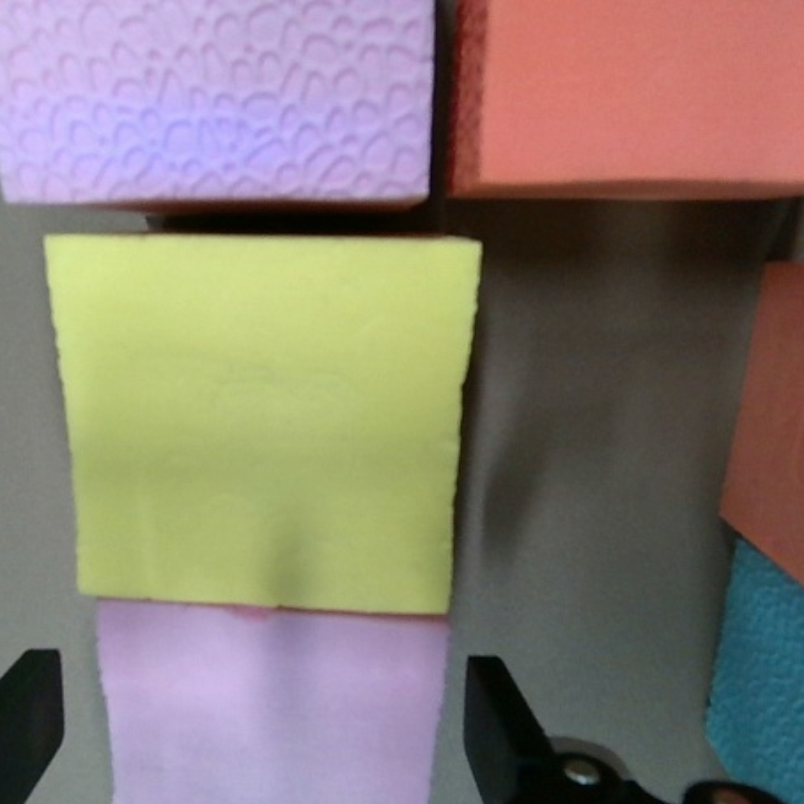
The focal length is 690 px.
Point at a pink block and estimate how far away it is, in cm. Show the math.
Position in the image: (268, 726)
Endpoints: (108, 725), (436, 725)
Apparent size = 436 − 108 = 328 px
Real size ≈ 5.9 cm
Distance from the camera = focal length × real size / apparent size = 690 × 5.9 / 328 = 12.4 cm
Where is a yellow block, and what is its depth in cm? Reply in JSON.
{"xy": [266, 424], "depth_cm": 10.4}
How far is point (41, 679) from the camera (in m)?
0.139
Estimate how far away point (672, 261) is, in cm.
14.7
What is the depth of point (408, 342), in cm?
9.9
